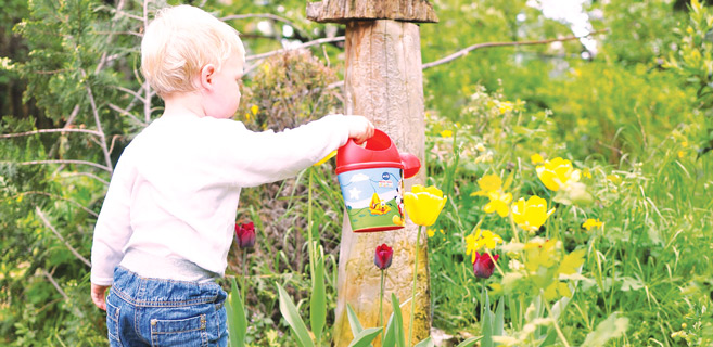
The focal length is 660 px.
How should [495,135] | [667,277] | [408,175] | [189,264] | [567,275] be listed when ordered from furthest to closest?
1. [495,135]
2. [667,277]
3. [408,175]
4. [189,264]
5. [567,275]

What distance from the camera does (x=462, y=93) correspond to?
5.78 m

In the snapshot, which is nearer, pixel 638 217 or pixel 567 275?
pixel 567 275

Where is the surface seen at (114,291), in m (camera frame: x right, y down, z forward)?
(-0.62, 0.30, 1.69)

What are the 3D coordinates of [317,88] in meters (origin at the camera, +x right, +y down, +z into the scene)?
(-0.18, -0.40, 3.12)

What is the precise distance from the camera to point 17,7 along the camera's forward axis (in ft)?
21.8

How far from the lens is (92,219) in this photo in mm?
3062

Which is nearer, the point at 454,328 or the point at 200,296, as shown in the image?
the point at 200,296

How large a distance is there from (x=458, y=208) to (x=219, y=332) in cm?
158

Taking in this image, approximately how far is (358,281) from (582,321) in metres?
0.88

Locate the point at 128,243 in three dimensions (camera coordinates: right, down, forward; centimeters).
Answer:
(-59, 18, 171)

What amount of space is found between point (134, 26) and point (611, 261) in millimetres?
2299

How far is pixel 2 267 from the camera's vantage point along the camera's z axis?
330 cm

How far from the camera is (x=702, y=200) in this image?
3.08m

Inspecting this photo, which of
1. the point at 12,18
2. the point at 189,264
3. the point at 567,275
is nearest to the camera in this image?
the point at 567,275

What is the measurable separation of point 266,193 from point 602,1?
4.43m

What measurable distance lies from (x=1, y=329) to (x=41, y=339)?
191 mm

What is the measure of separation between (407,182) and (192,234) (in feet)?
3.14

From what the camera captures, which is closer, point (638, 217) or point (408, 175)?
point (408, 175)

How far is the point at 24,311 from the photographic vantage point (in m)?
3.12

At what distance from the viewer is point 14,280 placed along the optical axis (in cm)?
309

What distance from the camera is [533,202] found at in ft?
4.83

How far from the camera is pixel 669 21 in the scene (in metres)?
5.28
